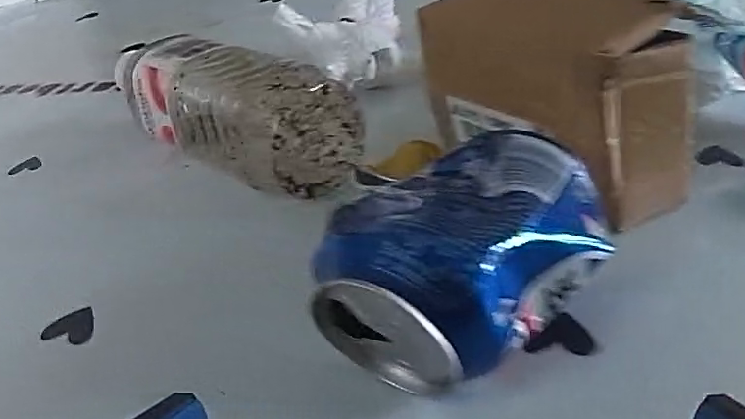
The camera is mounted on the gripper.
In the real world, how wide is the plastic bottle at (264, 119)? 2.5 inches
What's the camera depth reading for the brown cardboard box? 11.3 inches
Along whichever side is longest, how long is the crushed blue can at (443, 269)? 4.2 inches
